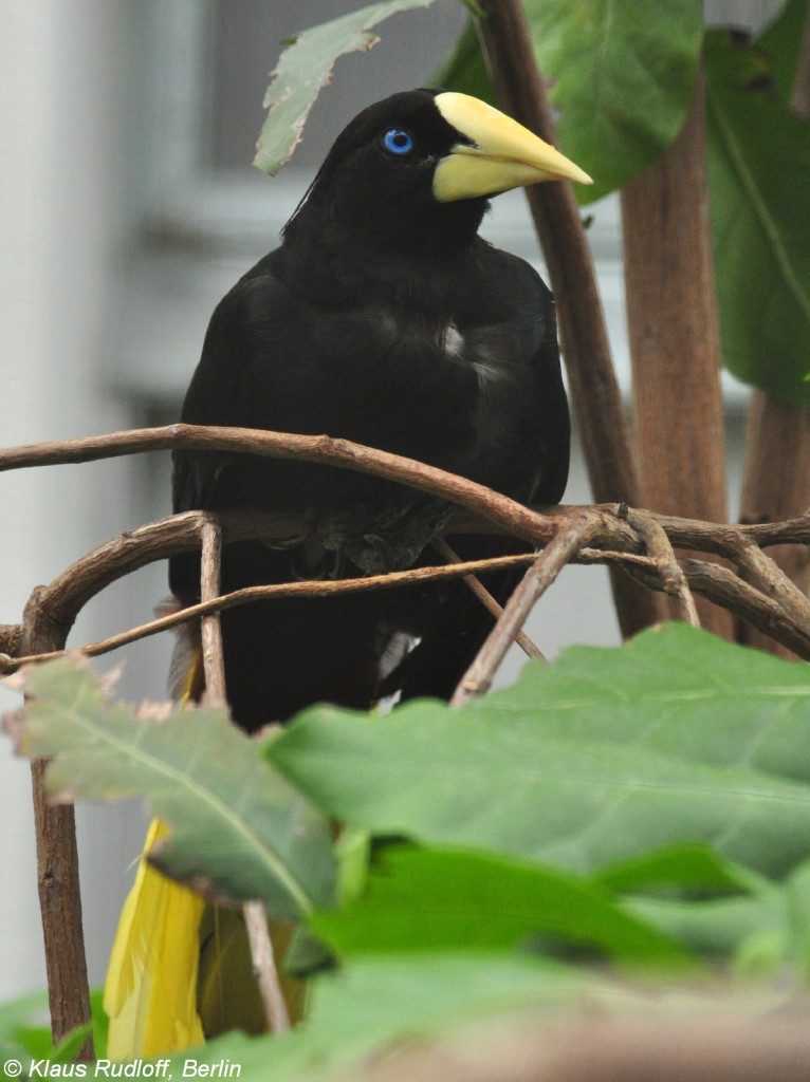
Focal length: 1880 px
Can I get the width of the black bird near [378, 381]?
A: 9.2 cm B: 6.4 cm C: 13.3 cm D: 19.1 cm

C

